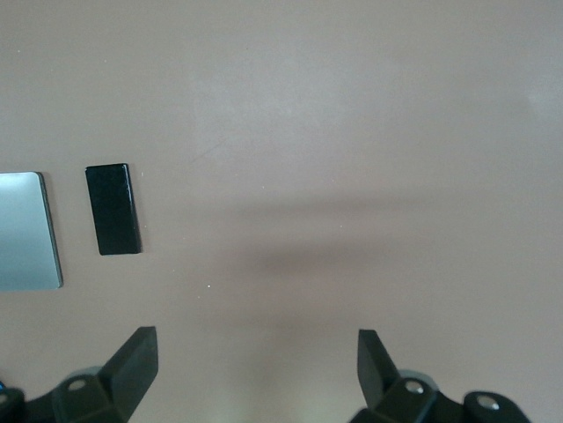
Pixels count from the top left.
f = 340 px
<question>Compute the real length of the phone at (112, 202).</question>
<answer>157 millimeters</answer>
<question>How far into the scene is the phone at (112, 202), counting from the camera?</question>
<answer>585 millimeters</answer>
